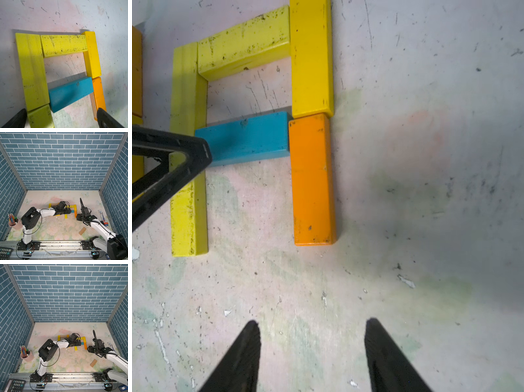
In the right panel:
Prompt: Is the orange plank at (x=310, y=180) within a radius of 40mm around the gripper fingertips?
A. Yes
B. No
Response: B

